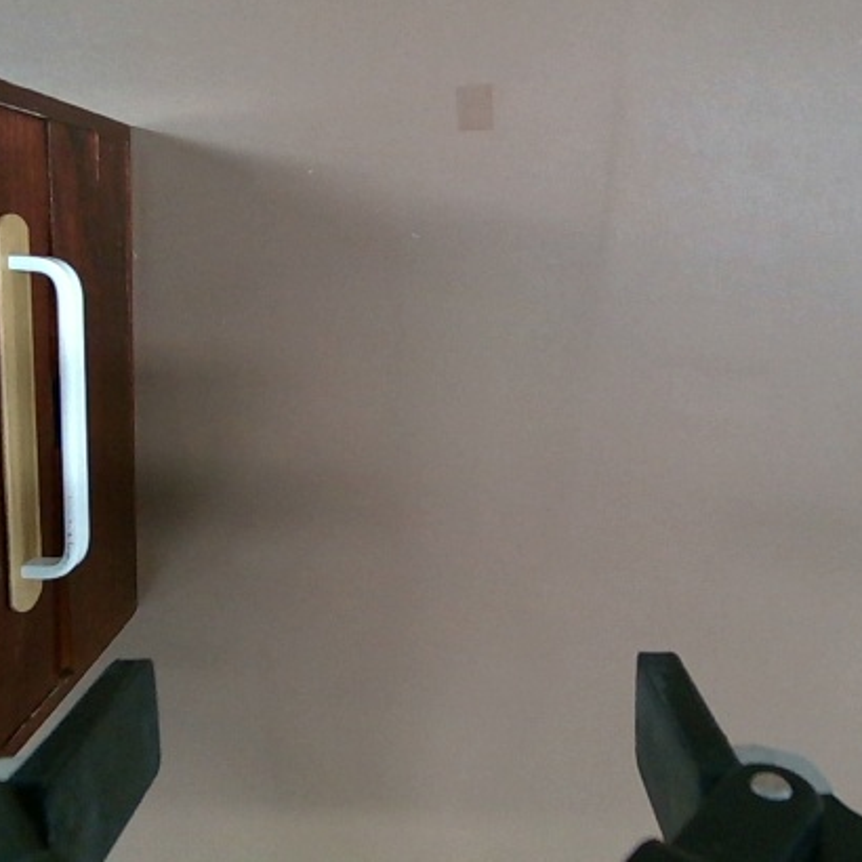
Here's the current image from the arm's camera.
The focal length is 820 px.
How far ahead along the tool axis is the white loop handle from the TCP?
A) 17 in
B) 10 in
Answer: B
Say whether the arm needs to shift left or right to align with the white loop handle.
A) right
B) left
Answer: B
Looking at the wrist feed, should the fingers be moved up or down to point at the white loop handle?
A) down
B) up
Answer: B
